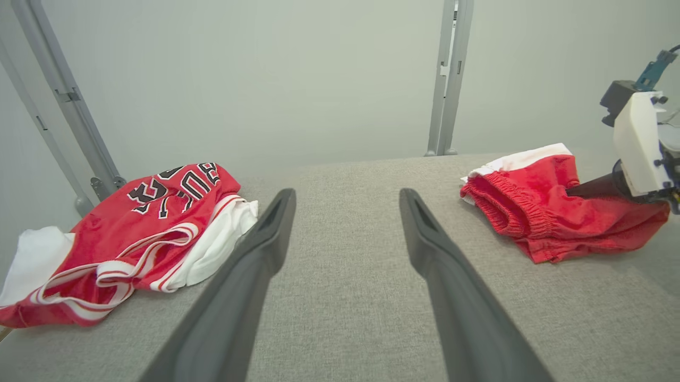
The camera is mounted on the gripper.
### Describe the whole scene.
Red and white clothing lies on a grey surface in front of a pale wall, with a lettered piece on the left and a crumpled piece on the right. Another robot arm part reaches in from the right and touches the clothing there. Dark gripper fingers stand in the foreground.

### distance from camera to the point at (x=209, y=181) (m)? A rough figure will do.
0.35 meters.

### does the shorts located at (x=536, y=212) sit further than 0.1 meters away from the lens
Yes.

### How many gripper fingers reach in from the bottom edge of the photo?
Two gripper fingers reach in from the bottom edge.

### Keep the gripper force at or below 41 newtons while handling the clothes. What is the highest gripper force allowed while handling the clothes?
41 newtons

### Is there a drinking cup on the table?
No, there isn't one.

